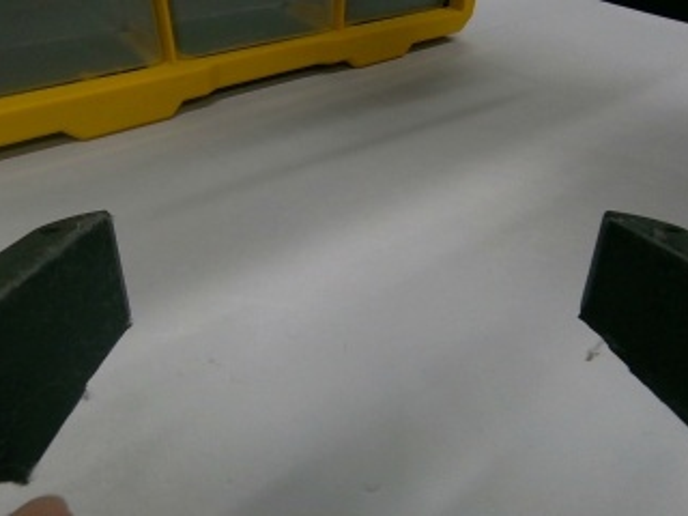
> Locate the white tabletop with one point. Not visible? Then just say 'missing'.
(x=392, y=216)
> Distance of pixel (x=398, y=336) relative to pixel (x=35, y=155)? Answer in a sentence.
The direct distance between pixel (x=35, y=155) and pixel (x=398, y=336) works out to 203 mm.
> Compute the depth of pixel (x=646, y=72) in camera coordinates. Tell me briefly.
The photo places pixel (x=646, y=72) at a depth of 386 mm.
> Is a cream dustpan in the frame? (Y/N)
N.
